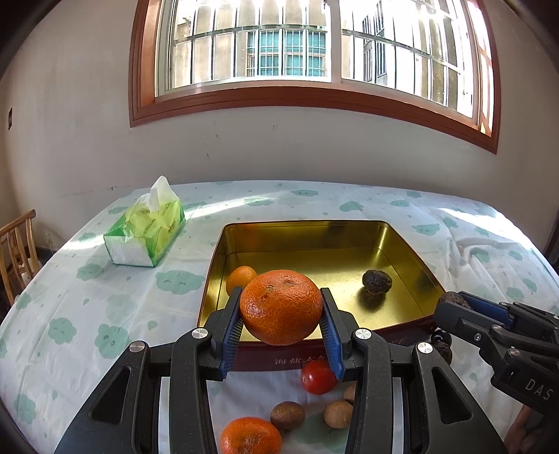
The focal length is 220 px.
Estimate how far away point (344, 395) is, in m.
0.13
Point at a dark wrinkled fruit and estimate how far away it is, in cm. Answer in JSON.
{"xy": [377, 283], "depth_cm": 22.2}
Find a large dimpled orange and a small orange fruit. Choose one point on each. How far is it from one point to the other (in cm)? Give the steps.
Large dimpled orange: at (280, 305), depth ~ 9.0 cm
Small orange fruit: at (241, 275), depth ~ 22.1 cm
Gap in the image plane ~ 4.2 cm
Depth gap = 22.1 - 9.0 = 13.1 cm
Total distance = sqrt(gap in the image plane**2 + depth gap**2) = sqrt(4.2**2 + 13.1**2) = 13.8 cm
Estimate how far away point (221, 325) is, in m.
0.08
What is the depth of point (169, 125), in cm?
61.0
